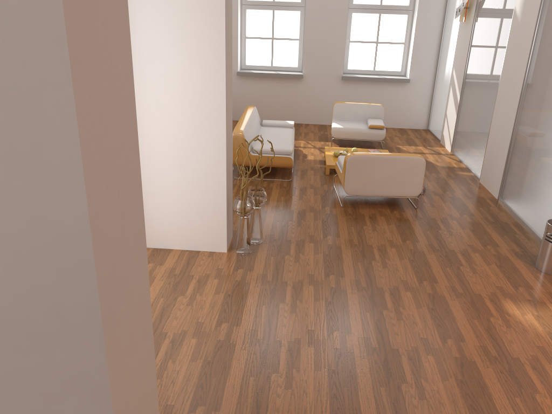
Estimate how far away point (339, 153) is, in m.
7.15
